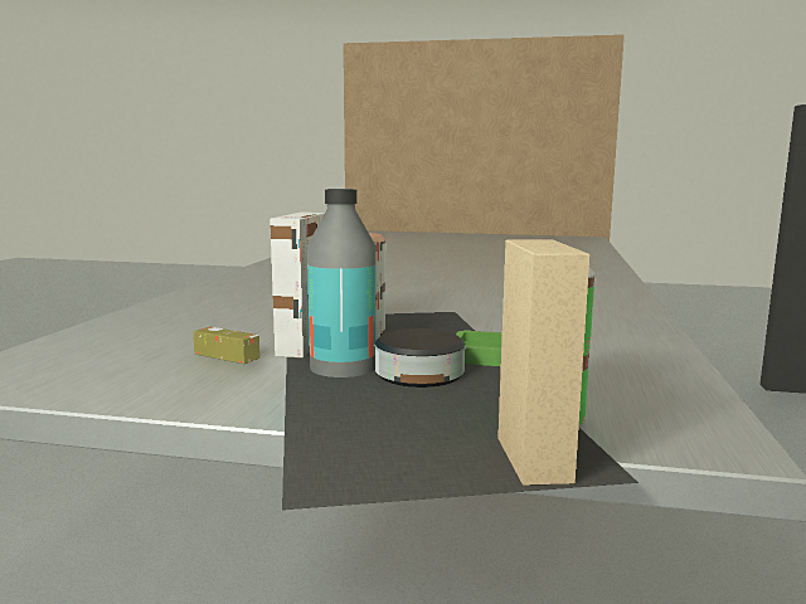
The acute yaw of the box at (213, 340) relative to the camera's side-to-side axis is 29 deg.
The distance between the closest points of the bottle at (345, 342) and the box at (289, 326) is 0.8 inches.
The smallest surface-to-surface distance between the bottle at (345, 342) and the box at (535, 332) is 7.2 inches.
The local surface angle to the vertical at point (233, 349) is 0 deg.
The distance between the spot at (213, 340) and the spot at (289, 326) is 3.1 inches.
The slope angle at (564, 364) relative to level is 90 deg.
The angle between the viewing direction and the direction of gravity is 78 deg.
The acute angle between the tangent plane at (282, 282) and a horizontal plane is 90 deg.
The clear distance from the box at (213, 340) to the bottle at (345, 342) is 2.3 inches.
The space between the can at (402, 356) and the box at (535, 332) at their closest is 4.6 inches.
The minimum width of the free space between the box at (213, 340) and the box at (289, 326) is 0.6 inches.
